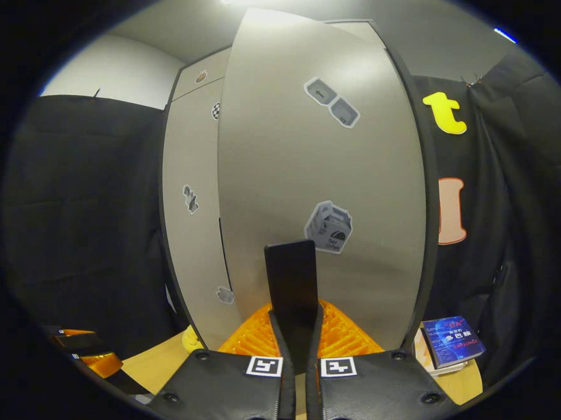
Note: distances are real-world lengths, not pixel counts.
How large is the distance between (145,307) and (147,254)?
41.3 centimetres

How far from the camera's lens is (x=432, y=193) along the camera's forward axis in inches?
8.22

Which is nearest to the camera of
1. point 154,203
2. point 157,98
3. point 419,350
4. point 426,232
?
point 426,232

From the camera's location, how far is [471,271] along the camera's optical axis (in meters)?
0.578

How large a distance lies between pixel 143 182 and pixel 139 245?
435 millimetres

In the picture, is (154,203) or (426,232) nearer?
(426,232)

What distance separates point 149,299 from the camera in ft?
3.337

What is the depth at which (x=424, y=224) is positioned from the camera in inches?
8.42

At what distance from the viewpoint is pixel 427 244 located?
215 mm

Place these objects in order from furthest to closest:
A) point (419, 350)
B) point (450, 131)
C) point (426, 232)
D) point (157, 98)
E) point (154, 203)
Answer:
point (157, 98) → point (154, 203) → point (450, 131) → point (419, 350) → point (426, 232)

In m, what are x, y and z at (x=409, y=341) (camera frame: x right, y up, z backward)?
(0.221, -0.267, -0.230)

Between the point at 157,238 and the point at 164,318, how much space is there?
0.657 m

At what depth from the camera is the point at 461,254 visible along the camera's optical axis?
609 mm

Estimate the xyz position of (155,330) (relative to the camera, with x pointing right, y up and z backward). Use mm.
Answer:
(-904, -915, -959)

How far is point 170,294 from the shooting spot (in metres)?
1.057

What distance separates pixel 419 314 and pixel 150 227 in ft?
4.263

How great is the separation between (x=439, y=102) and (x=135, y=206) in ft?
5.933

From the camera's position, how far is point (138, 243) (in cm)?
102.5

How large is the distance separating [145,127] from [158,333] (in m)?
1.615

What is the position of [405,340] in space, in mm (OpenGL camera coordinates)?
(210, -259, -231)

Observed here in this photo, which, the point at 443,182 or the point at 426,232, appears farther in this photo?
the point at 443,182

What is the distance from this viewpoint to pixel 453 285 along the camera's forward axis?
621 mm

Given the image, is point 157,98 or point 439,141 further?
point 157,98
